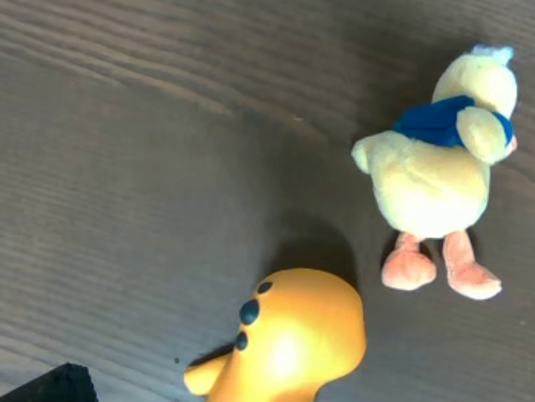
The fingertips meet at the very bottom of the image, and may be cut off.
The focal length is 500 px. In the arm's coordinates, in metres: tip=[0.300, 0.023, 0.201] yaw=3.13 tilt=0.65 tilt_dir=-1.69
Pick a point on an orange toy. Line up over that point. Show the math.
Orange toy: at (299, 345)
Where the gripper would land: (295, 343)
Error right in the image ≈ 0.001 m
Error up in the image ≈ -0.001 m
Image right, in the arm's axes = (cos(yaw), sin(yaw)) = (cos(3.13), sin(3.13)) = (-1.000, 0.012)
Image up, in the arm's axes = (-sin(yaw), cos(yaw)) = (-0.012, -1.000)
Move = error right × image right + error up × image up = 0.001 × (-1.000, 0.012) + (-0.001) × (-0.012, -1.000) = (-0.001, 0.001) m
Target = tip + move = (0.300, 0.023) + (-0.001, 0.001) = (0.299, 0.024) m
Length of the move = √((-0.001)² + 0.001²) = 0.001 m
Lined up before moving (within 0.02 m)? 0.001 < 0.02, so yes
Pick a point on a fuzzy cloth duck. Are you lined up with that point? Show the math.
Fuzzy cloth duck: at (426, 160)
Where the gripper would land: (295, 343)
Error right in the image ≈ 0.066 m
Error up in the image ≈ 0.094 m
Image right, in the arm's axes = (cos(yaw), sin(yaw)) = (cos(3.13), sin(3.13)) = (-1.000, 0.012)
Image up, in the arm's axes = (-sin(yaw), cos(yaw)) = (-0.012, -1.000)
Move = error right × image right + error up × image up = 0.066 × (-1.000, 0.012) + 0.094 × (-0.012, -1.000) = (-0.067, -0.093) m
Target = tip + move = (0.300, 0.023) + (-0.067, -0.093) = (0.233, -0.070) m
Length of the move = √((-0.067)² + (-0.093)²) = 0.115 m
Lined up (within 0.02 m)? 0.115 ≥ 0.02, so no
